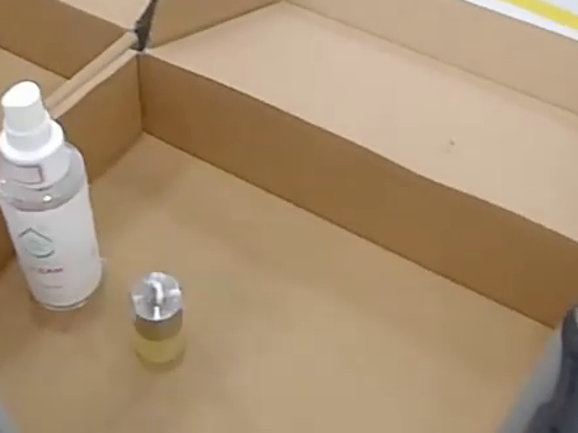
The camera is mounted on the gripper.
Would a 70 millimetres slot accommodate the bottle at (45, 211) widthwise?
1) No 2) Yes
2) Yes

